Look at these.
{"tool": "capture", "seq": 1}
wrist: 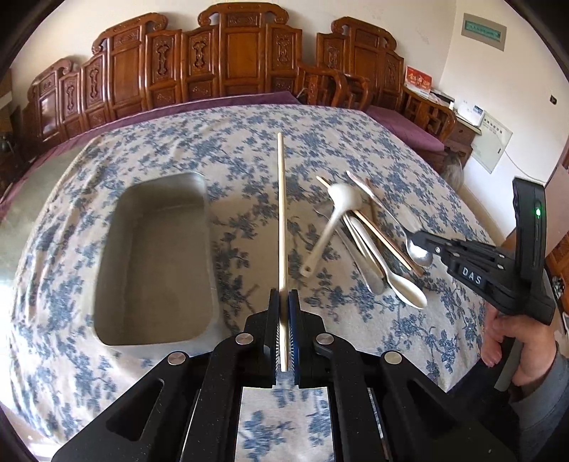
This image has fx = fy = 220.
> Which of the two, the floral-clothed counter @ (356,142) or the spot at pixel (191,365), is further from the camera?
The floral-clothed counter @ (356,142)
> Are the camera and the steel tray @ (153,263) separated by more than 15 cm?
Yes
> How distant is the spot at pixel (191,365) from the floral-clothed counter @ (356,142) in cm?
55.0 cm
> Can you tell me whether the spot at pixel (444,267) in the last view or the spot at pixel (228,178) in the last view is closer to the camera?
The spot at pixel (444,267) in the last view
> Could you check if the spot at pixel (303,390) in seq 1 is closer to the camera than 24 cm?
Yes
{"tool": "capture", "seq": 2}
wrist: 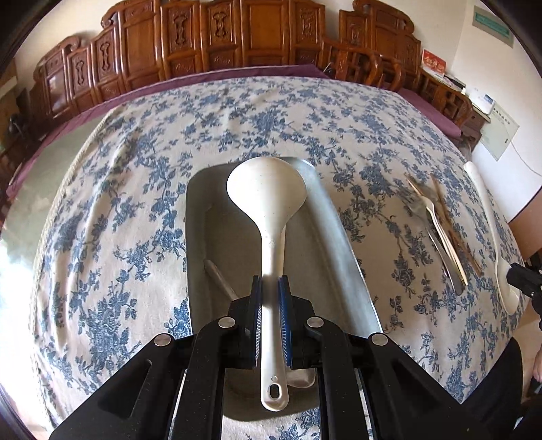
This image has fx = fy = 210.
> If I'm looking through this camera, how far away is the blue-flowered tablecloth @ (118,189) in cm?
24.2 cm
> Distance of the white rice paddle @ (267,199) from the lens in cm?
12.1 cm
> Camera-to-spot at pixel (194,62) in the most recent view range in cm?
81.2 cm
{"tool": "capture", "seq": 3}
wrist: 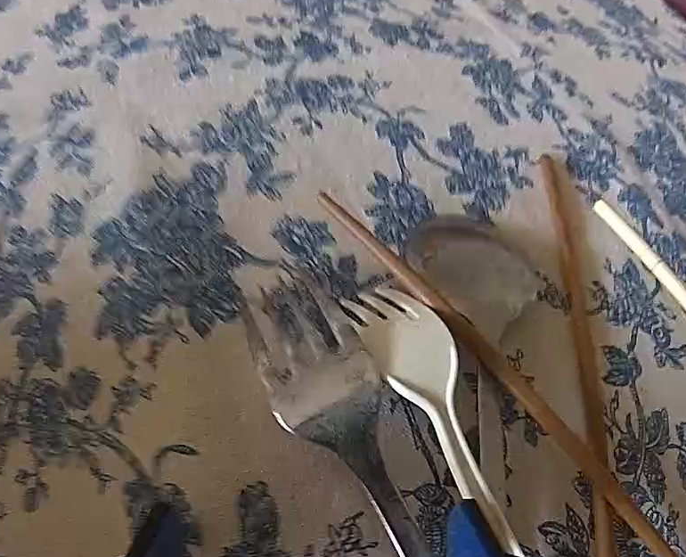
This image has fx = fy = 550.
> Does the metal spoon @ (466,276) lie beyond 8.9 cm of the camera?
Yes
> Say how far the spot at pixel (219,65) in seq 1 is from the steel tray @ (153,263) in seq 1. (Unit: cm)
123.9 cm
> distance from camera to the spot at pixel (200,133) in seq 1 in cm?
44.1 cm
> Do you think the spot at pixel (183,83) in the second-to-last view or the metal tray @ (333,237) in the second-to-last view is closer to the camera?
The metal tray @ (333,237) in the second-to-last view
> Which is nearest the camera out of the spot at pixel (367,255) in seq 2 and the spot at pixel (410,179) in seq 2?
The spot at pixel (367,255) in seq 2
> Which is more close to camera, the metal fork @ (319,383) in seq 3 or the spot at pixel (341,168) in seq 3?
The metal fork @ (319,383) in seq 3
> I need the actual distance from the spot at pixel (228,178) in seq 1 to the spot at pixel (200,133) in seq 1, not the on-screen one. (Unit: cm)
21.0 cm
